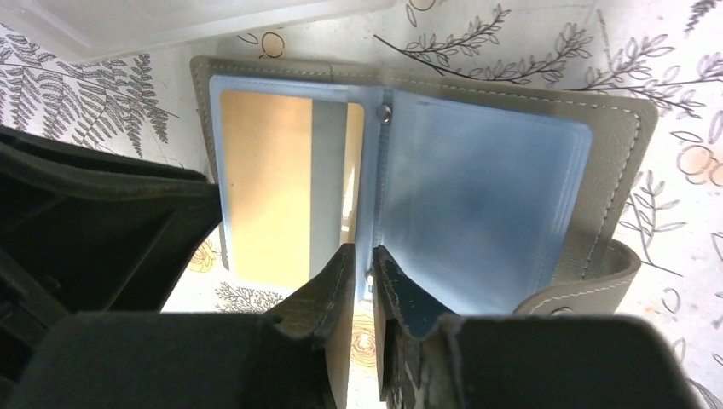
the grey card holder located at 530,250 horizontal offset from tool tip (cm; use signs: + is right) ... 5.3
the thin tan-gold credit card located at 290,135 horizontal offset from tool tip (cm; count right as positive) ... -2.7
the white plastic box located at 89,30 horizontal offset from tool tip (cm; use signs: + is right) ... -8.7
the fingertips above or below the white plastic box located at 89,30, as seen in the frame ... below
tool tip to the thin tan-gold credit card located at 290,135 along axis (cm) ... 2.5
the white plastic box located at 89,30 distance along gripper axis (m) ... 0.036
